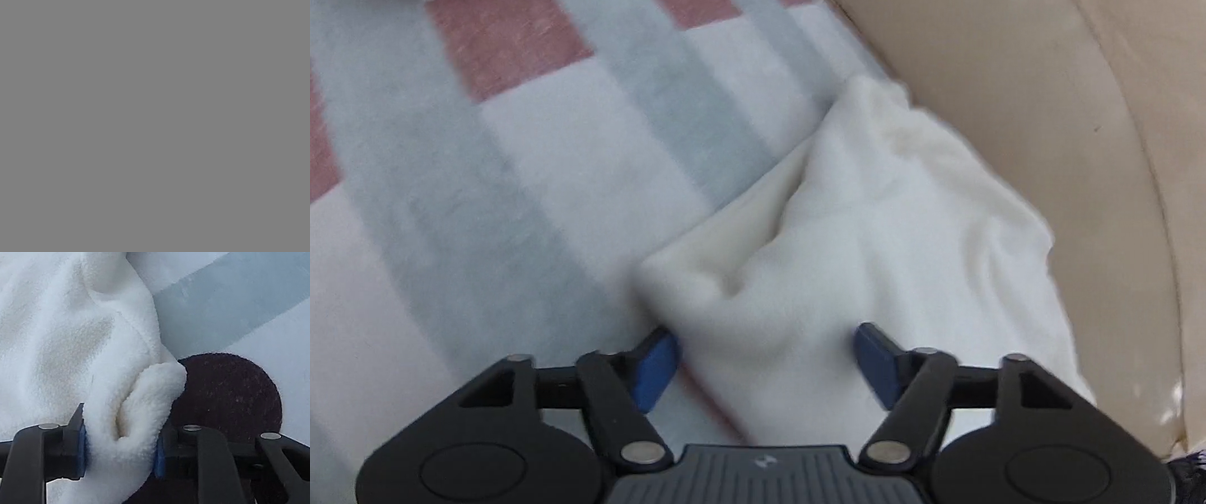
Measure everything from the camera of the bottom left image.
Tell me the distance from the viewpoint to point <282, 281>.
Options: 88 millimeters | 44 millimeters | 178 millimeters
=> 178 millimeters
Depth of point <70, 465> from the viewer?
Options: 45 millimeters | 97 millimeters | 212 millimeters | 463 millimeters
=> 97 millimeters
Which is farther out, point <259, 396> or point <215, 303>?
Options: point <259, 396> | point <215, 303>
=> point <215, 303>
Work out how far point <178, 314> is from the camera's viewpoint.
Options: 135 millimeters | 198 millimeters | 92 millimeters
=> 198 millimeters
